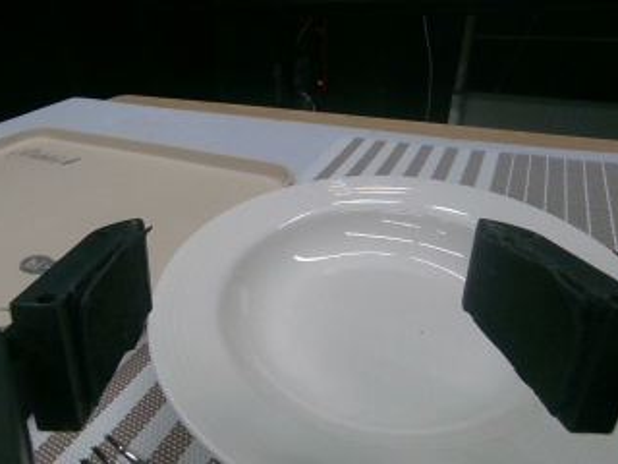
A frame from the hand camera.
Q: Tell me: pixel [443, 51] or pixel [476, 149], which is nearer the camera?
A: pixel [476, 149]
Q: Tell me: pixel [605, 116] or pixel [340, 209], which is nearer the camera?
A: pixel [340, 209]
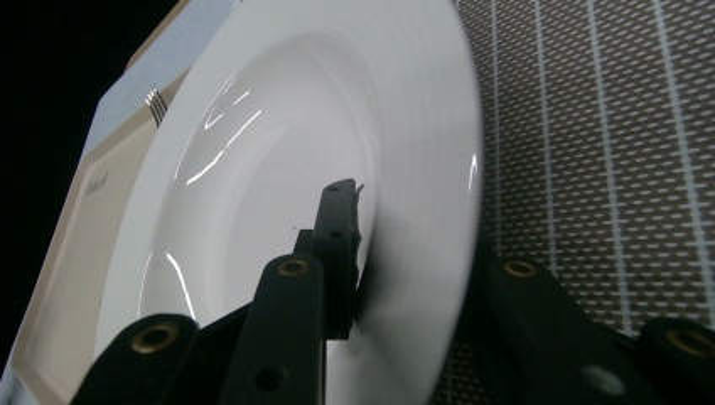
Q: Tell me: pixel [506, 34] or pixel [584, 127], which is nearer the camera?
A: pixel [584, 127]
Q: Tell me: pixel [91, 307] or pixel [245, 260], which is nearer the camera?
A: pixel [245, 260]
